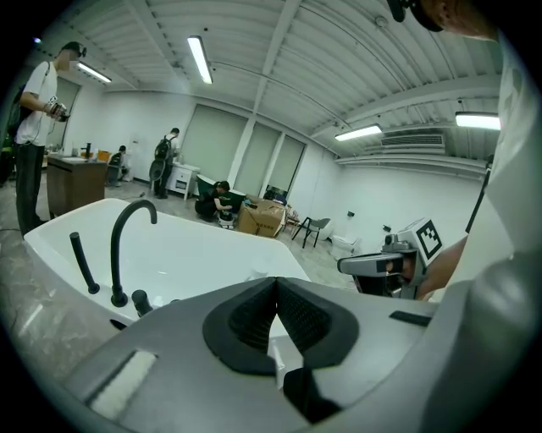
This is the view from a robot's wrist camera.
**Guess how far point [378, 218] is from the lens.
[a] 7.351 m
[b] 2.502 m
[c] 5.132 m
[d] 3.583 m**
[b]

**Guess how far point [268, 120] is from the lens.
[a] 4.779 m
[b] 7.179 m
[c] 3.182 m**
[c]

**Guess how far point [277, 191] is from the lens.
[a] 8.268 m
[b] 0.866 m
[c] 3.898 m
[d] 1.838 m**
[c]

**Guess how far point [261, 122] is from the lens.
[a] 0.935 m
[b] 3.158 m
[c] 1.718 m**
[b]

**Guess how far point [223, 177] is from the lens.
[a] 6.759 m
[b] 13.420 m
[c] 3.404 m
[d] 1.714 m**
[c]

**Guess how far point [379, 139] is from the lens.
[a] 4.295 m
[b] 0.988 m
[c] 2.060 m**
[c]

